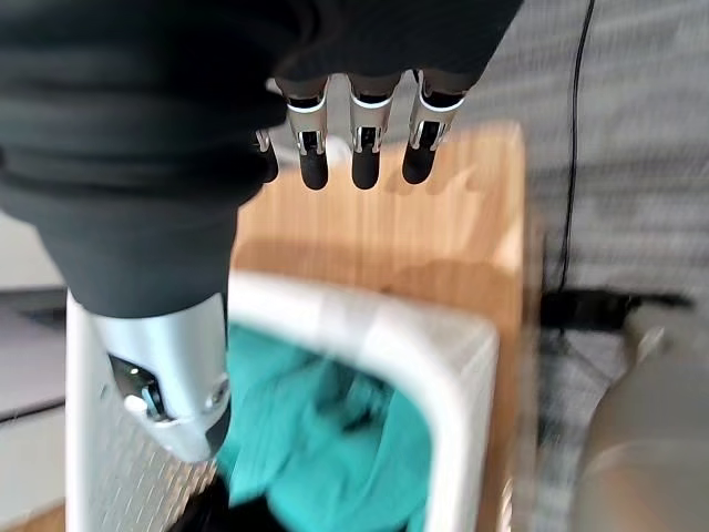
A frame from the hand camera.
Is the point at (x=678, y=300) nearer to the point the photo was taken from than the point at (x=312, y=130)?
No
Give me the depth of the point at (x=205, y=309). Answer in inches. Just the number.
2.8
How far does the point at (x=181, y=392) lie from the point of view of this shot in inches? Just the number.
2.9
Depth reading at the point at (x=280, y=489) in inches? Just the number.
8.5
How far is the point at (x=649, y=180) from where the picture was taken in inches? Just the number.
18.8
